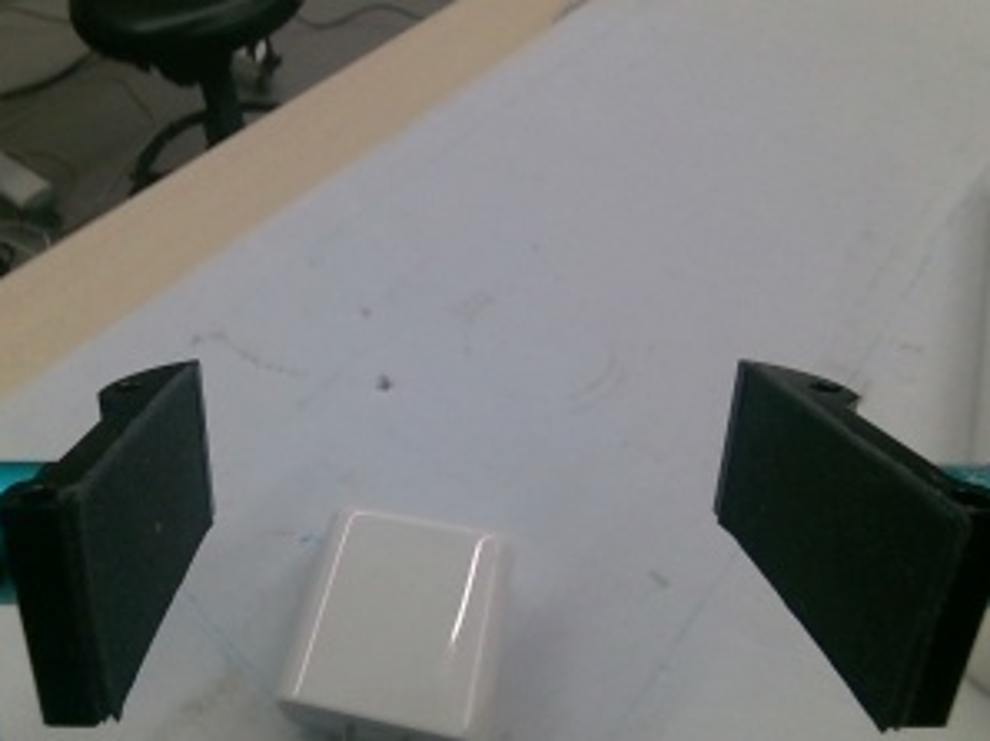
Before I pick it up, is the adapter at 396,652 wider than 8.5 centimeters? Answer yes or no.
no
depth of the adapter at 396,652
15.9 centimeters
